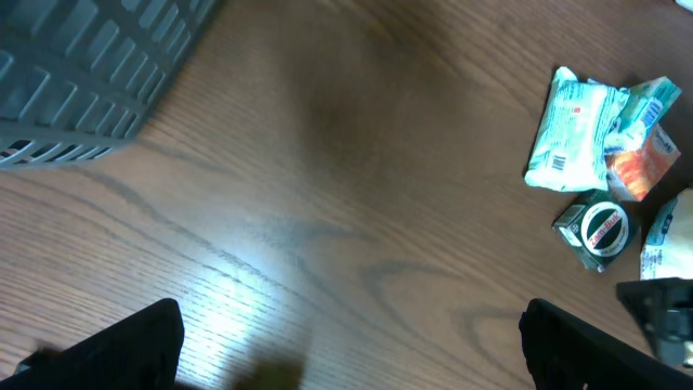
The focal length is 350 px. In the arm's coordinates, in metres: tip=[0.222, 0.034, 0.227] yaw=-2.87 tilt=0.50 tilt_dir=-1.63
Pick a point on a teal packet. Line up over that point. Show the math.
Teal packet: pixel (653, 98)
Going straight down, the gripper lands at: (303, 234)
Gap right in the picture ~ 0.325 m
Gap up in the picture ~ 0.133 m
Picture right, in the arm's axes = (cos(yaw), sin(yaw)) = (cos(-2.87), sin(-2.87)) = (-0.963, -0.268)
Picture up, in the arm's axes = (-sin(yaw), cos(yaw)) = (0.268, -0.963)
Move = gap right * picture right + gap up * picture up = 0.325 * (-0.963, -0.268) + 0.133 * (0.268, -0.963) = (-0.277, -0.215) m
Goal = tip + move = (0.222, 0.034) + (-0.277, -0.215) = (-0.055, -0.181) m
Length of the move = sqrt((-0.277)**2 + (-0.215)**2) = 0.351 m
Already lined up (within 0.02 m)? 0.351 >= 0.02, so no
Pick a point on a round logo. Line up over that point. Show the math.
Round logo: pixel (604, 221)
Going straight down, the gripper lands at: (303, 234)
Gap right in the picture ~ 0.302 m
Gap up in the picture ~ 0.014 m
Picture right, in the arm's axes = (cos(yaw), sin(yaw)) = (cos(-2.87), sin(-2.87)) = (-0.963, -0.268)
Picture up, in the arm's axes = (-sin(yaw), cos(yaw)) = (0.268, -0.963)
Move = gap right * picture right + gap up * picture up = 0.302 * (-0.963, -0.268) + 0.014 * (0.268, -0.963) = (-0.287, -0.094) m
Goal = tip + move = (0.222, 0.034) + (-0.287, -0.094) = (-0.065, -0.060) m
Length of the move = sqrt((-0.287)**2 + (-0.094)**2) = 0.302 m
Already lined up (within 0.02 m)? 0.302 >= 0.02, so no
